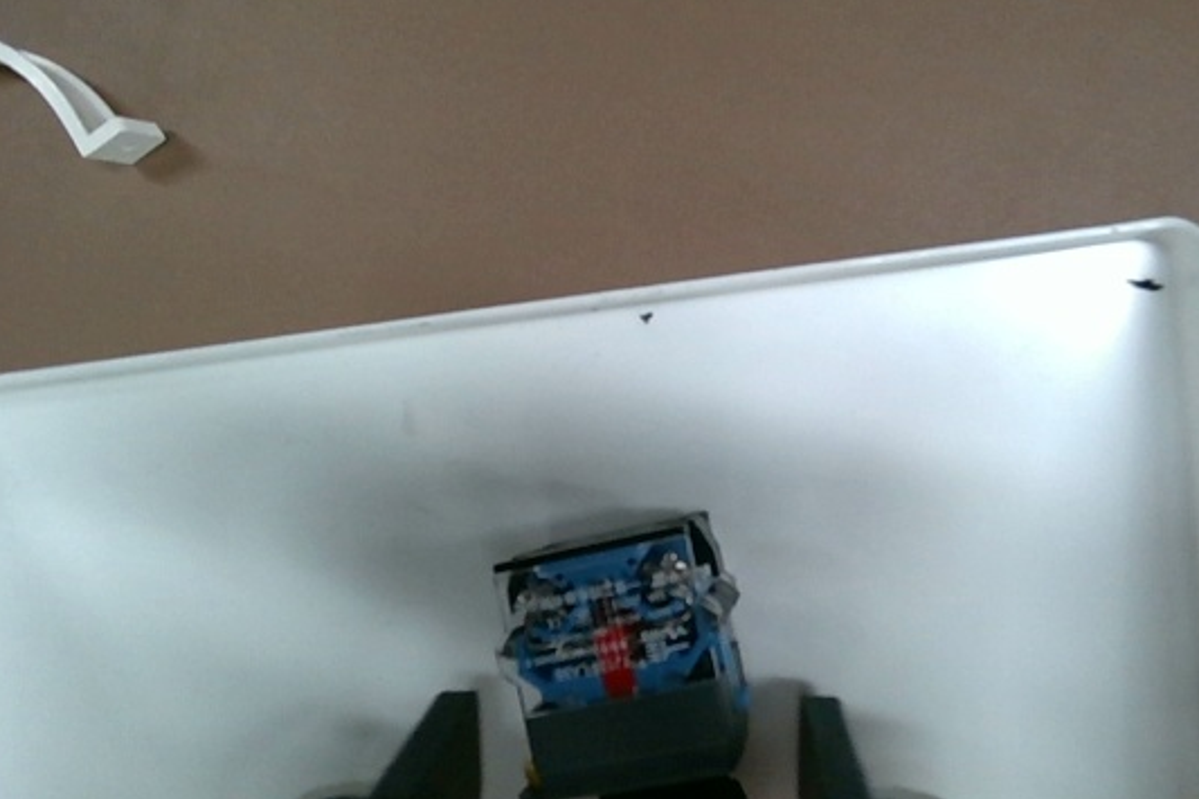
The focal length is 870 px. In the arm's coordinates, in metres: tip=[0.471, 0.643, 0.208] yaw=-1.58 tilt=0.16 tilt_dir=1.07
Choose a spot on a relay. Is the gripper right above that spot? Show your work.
Relay: at (617, 649)
Spot straight below the gripper: (643, 736)
Gap right in the picture ≈ -0.001 m
Gap up in the picture ≈ 0.021 m
Picture right, in the arm's axes = (cos(yaw), sin(yaw)) = (cos(-1.58), sin(-1.58)) = (-0.009, -1.000)
Picture up, in the arm's axes = (-sin(yaw), cos(yaw)) = (1.000, -0.009)
Move = gap right · picture right + gap up · picture up = -0.001 · (-0.009, -1.000) + 0.021 · (1.000, -0.009) = (0.021, 0.001) m
Target = tip + move = (0.471, 0.643) + (0.021, 0.001) = (0.492, 0.644) m
Distance to move = √(0.021² + 0.001²) = 0.021 m
Lined up (within 0.02 m)? 0.021 ≥ 0.02, so no
